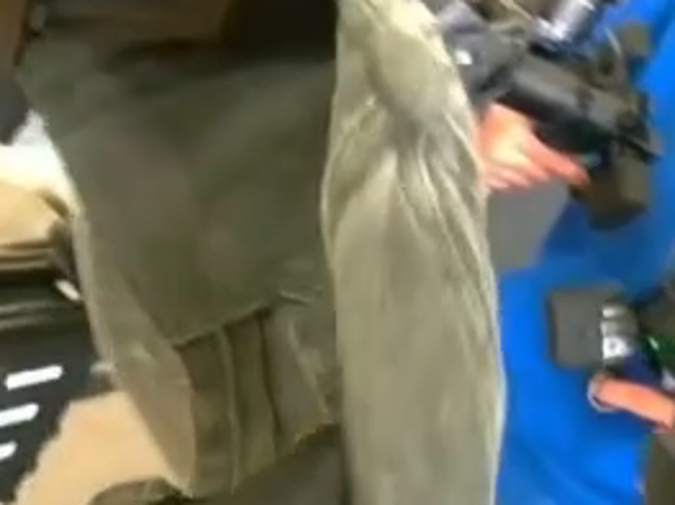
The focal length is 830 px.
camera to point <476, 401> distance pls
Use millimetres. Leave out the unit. 102
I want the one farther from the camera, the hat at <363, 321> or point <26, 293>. point <26, 293>
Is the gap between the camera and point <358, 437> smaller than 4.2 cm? Nope
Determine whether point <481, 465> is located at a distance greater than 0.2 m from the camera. Nope
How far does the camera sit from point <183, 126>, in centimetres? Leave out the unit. 18.5
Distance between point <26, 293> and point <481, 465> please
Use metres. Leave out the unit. 0.590
